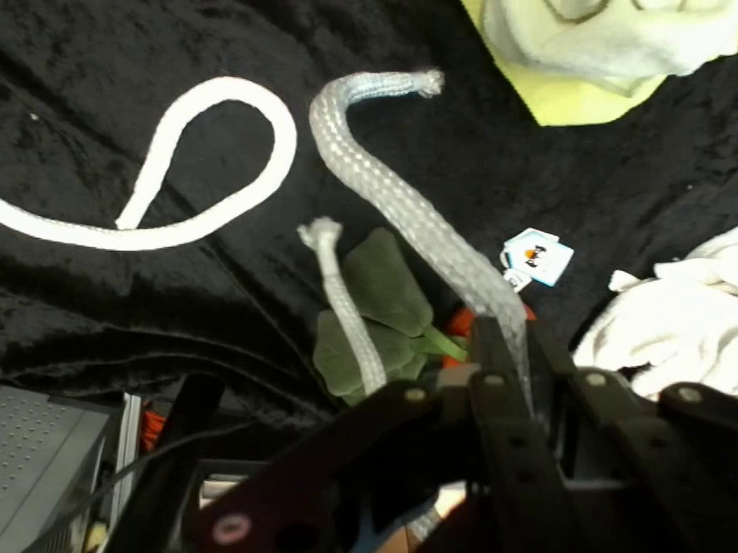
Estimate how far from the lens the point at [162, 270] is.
about 0.412 m

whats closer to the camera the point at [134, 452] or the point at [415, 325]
the point at [415, 325]

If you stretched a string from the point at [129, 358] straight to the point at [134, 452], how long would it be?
about 1.001 m

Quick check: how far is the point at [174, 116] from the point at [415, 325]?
about 0.207 m

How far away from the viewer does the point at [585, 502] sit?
about 0.089 m

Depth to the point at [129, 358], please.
about 0.410 m

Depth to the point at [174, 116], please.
about 0.371 m

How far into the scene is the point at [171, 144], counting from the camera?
about 0.376 m

